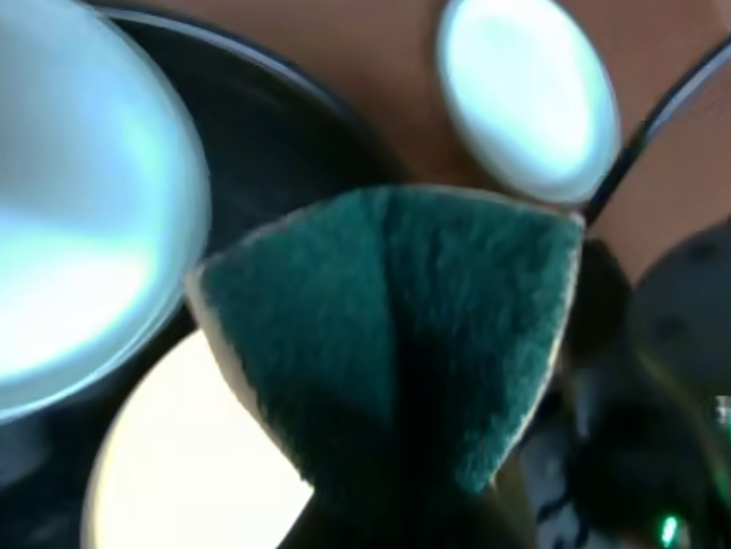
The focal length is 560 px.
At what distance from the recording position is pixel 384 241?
0.083 metres

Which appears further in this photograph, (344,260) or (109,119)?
(109,119)

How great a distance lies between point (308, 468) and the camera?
0.073m

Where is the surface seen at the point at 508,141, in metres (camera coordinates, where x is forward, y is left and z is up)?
(0.424, -0.111, 0.102)

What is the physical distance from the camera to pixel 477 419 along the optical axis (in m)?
0.074

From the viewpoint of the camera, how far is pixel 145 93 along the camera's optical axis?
26.1 cm

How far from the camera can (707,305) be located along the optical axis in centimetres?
11.9

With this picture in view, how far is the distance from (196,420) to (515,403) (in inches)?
9.17

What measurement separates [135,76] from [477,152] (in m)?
0.234

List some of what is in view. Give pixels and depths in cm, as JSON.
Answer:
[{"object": "green sponge", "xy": [398, 326], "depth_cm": 7.9}, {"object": "pale blue plate", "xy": [2, 265], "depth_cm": 23.8}]

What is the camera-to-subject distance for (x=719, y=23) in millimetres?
654

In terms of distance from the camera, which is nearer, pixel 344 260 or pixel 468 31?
pixel 344 260

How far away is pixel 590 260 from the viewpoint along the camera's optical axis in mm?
220

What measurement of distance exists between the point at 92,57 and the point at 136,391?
5.98 inches

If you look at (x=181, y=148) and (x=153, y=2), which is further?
(x=153, y=2)

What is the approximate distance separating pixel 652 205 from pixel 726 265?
1.460ft

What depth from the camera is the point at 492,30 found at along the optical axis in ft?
1.443

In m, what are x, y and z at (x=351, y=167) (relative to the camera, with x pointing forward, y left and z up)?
(0.343, 0.008, 0.065)
